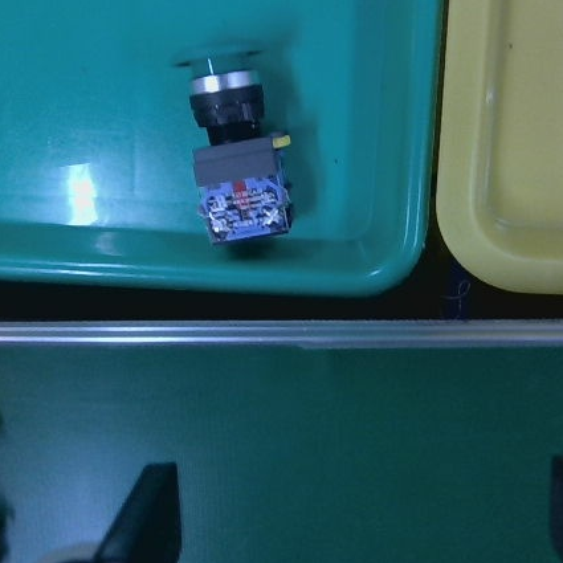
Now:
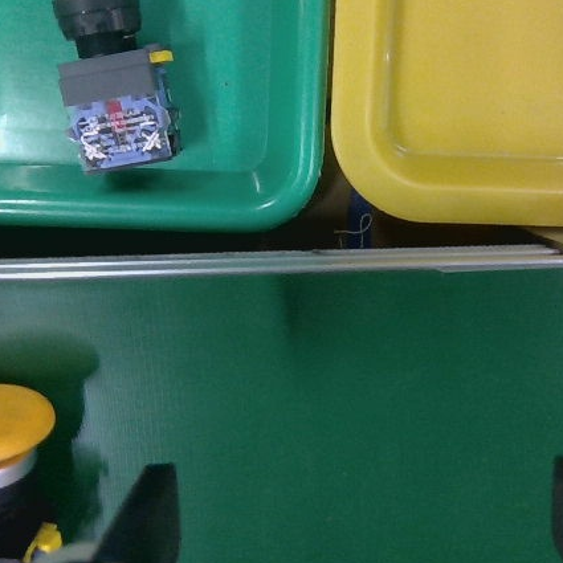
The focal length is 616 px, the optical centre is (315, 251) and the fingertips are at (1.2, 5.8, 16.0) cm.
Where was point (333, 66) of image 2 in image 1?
[439, 146]
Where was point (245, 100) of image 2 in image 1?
[353, 175]
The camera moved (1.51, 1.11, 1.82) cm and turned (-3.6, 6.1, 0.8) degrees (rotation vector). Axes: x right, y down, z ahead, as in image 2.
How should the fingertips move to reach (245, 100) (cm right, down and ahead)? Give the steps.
Same point in image 1: (353, 175)
Lens distortion: small
With the camera's turn undone = (353, 175) rotated by (3.6, -6.1, -0.8) degrees = (286, 135)
Shift in x = 286 - 245 = 41 px
Pixels from centre = 286 - 315 = -29 px
Depth = (focal length · move right - pixels from centre · move ahead) / shift = (616 · 1.51 - (-29) · 1.82) / 41 = (930.16 - (-52.78)) / 41 = 982.94 / 41 = 24.0 cm
Right of the camera = (x - centre x) · depth / focal length = (245 - 315) · 24.0 / 616 = -2.7 cm
Down from the camera = (y - centre y) · depth / focal length = (100 - 251) · 24.0 / 616 = -5.9 cm
Offset = (right, down, depth) - fingertips = (-2.7, -5.9, 24.0) - (1.2, 5.8, 16.0) = (-3.9, -11.7, 8.0) cm
Is that point where the fingertips would close? no
